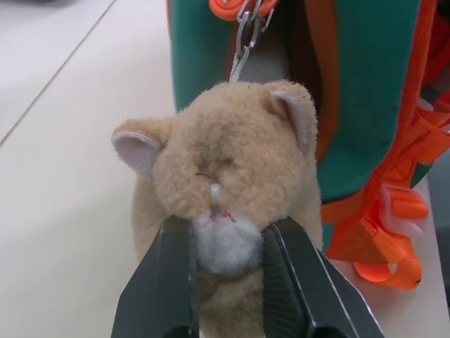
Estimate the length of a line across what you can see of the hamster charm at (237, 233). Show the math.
Actual span ~ 6.5 cm
Opposite edges: (205, 91), (260, 336)
Apparent span = sqrt((260 - 205)**2 + (336 - 91)**2) = 251 px
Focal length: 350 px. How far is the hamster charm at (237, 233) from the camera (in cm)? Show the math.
Depth = focal length * actual span / apparent span = 350 * 6.5 / 251 = 9.1 cm
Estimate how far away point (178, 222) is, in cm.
8.1
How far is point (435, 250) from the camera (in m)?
0.27
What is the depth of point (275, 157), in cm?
8.4
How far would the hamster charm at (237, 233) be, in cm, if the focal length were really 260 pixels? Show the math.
Depth = focal length * actual span / apparent span = 260 * 6.5 / 251 = 6.7 cm
